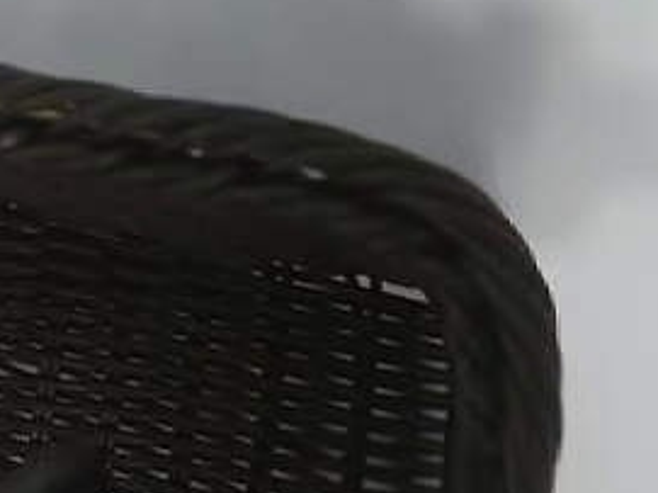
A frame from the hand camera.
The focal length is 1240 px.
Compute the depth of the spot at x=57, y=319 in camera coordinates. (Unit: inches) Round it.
14 in
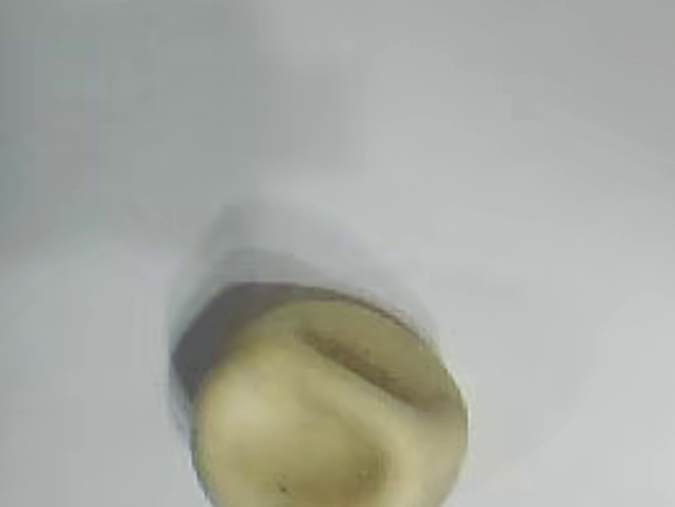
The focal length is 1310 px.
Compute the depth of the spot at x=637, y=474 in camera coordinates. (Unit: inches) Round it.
12 in
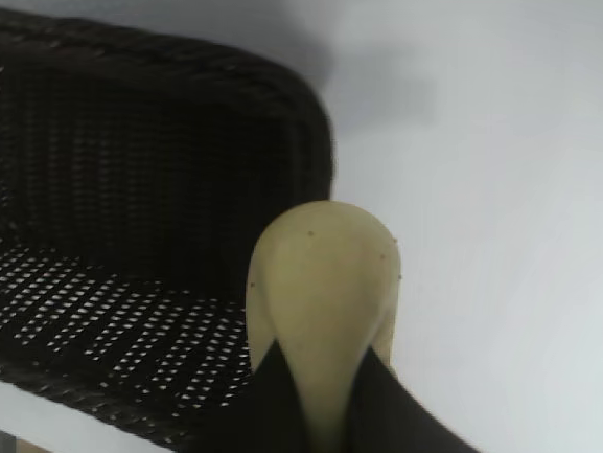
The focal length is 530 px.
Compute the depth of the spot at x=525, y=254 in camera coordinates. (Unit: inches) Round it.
11 in
